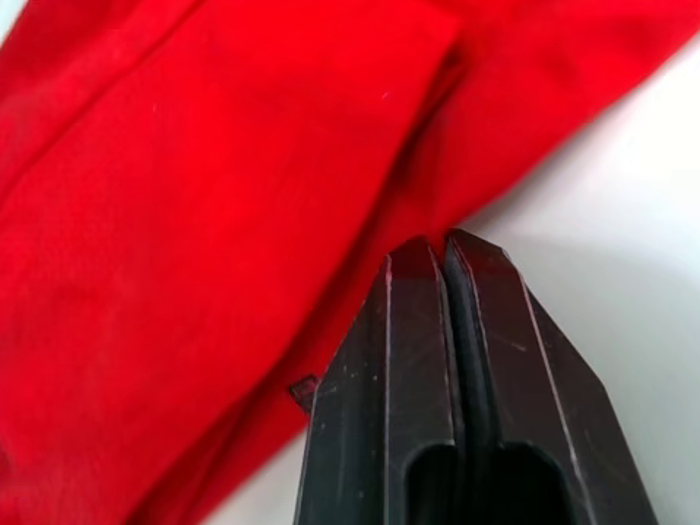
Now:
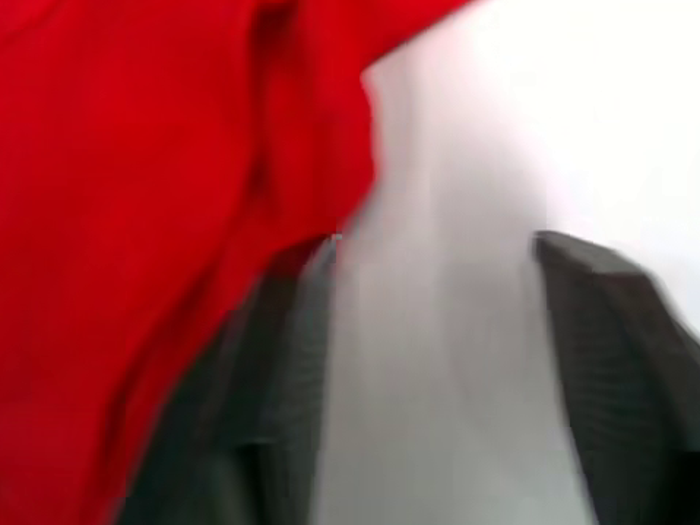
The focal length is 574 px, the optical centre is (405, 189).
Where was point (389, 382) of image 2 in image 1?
out of view
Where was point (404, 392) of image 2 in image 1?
out of view
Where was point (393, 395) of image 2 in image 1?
out of view
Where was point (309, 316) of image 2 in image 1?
on the gripper
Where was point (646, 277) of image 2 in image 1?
on the gripper
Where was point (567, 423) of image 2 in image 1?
on the gripper
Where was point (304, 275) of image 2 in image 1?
on the gripper
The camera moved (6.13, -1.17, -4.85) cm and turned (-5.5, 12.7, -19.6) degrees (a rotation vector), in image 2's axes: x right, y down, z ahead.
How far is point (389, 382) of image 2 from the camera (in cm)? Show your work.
In image 1: out of view, so can't triangulate
Depth ≈ 10.4 cm
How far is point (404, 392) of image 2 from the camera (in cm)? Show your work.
In image 1: out of view, so can't triangulate
Depth ≈ 10.3 cm
